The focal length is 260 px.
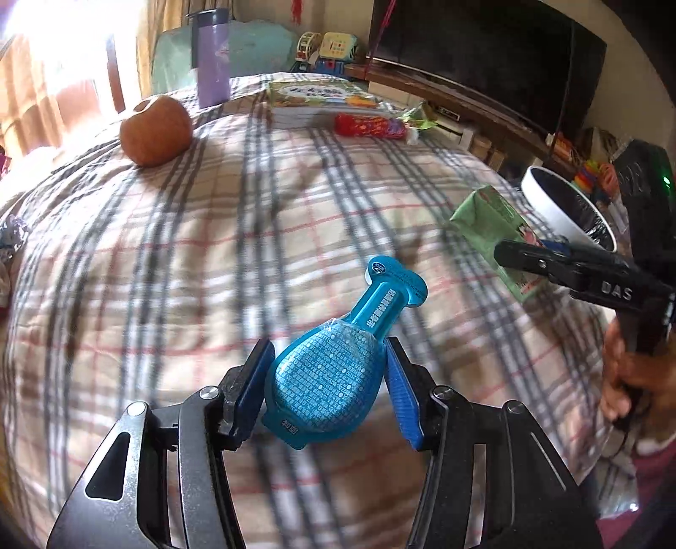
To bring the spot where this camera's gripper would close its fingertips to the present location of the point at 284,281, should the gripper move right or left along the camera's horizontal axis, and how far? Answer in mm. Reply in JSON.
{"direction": "left", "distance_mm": 25}

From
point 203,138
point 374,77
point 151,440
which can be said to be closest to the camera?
point 151,440

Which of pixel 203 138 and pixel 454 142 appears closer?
pixel 203 138

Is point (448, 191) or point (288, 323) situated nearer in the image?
point (288, 323)

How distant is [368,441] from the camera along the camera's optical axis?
0.348ft

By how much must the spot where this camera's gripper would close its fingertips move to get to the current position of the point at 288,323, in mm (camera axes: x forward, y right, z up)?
(7, -20, 10)

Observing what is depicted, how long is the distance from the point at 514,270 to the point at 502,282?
2.3cm

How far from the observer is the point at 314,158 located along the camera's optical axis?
0.244m

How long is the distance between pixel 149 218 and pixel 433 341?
0.737 ft

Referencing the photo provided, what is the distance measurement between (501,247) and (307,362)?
144 millimetres

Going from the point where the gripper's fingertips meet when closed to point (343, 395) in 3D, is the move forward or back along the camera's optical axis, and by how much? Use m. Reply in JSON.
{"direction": "back", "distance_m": 0.038}

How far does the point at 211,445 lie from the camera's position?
0.054m

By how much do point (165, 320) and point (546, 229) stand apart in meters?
0.371

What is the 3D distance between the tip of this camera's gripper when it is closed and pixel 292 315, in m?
0.025

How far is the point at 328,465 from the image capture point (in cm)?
9.8

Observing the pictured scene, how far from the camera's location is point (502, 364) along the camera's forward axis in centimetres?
13.3

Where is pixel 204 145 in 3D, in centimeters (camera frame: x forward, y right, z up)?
(25.2, -14.1, 15.4)

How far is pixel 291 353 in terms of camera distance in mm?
104

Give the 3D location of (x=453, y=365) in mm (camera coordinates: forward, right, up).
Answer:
(131, 73, -51)

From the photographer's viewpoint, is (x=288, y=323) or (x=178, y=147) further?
(x=178, y=147)

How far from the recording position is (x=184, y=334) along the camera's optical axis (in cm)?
12.7

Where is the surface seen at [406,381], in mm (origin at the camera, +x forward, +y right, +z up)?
(83, 28, -36)

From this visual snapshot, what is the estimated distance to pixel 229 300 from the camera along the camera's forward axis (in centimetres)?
14.3

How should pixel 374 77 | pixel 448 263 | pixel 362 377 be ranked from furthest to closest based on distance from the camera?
pixel 374 77
pixel 448 263
pixel 362 377

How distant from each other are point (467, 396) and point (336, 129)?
31.7cm

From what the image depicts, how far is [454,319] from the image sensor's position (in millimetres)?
149

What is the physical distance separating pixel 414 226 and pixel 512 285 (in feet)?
0.298
